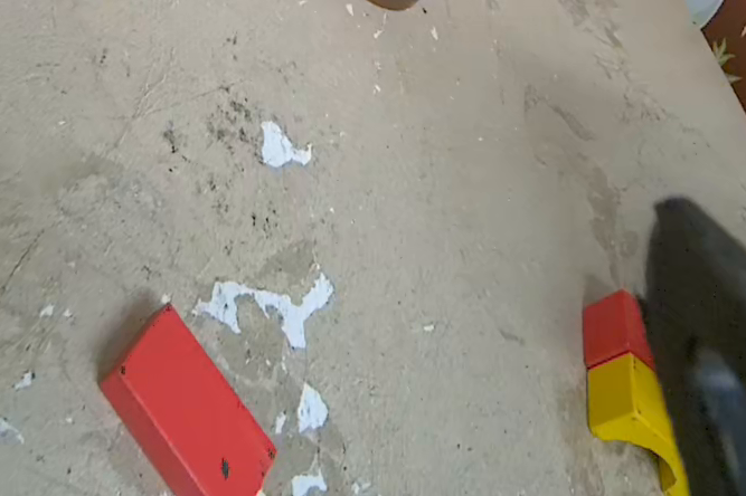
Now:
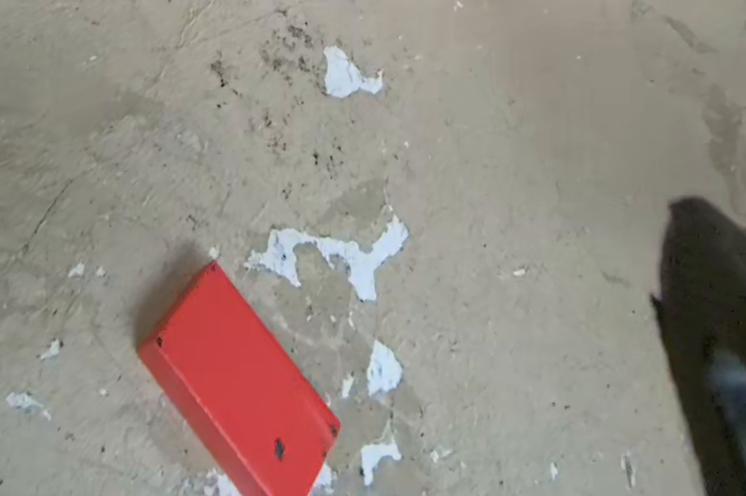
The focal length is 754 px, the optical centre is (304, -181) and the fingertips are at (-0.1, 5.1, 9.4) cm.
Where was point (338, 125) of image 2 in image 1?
[273, 191]
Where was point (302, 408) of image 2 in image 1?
[244, 433]
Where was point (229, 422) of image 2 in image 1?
[181, 443]
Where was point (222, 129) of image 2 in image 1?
[172, 190]
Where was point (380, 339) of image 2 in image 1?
[309, 382]
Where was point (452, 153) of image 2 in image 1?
[371, 220]
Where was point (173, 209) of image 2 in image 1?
[131, 260]
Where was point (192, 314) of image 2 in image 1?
[150, 347]
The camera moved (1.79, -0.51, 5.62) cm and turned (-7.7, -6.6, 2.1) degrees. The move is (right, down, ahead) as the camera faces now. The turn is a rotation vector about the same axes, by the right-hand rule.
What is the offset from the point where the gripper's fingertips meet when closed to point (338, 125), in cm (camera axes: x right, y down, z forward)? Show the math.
Same point in image 1: (273, 191)
Lens distortion: small, but non-square pixels can throw off triangulation
Depth by eye ≈ 30.6 cm
Right of the camera ≈ 1.4 cm
Down from the camera ≈ 11.6 cm
From the fingertips = (right, down, depth) - fingertips = (1.4, 11.6, 30.6) - (-0.1, 5.1, 9.4) = (1.5, 6.5, 21.2) cm
Between the fingers? no
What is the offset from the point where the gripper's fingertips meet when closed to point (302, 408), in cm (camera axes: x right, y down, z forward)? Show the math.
Same point in image 1: (244, 433)
Lens distortion: small
With the camera's turn undone = (244, 433) rotated by (7.7, 6.6, -2.1) degrees = (351, 280)
Shift in y = 280 - 408 = -128 px
Pixels from centre = 280 - (-181) = 461 px
Depth = (focal length · move down - pixels from centre · move ahead) / shift = (754 · (-0.51) - 461 · 5.62) / (-128) = (-384.54 - 2590.82) / (-128) = -2975.36 / (-128) = 23.2 cm
Right of the camera ≈ -0.1 cm
Down from the camera ≈ 17.0 cm
From the fingertips = (right, down, depth) - fingertips = (-0.1, 17.0, 23.2) - (-0.1, 5.1, 9.4) = (0.0, 11.9, 13.8) cm
Between the fingers? no
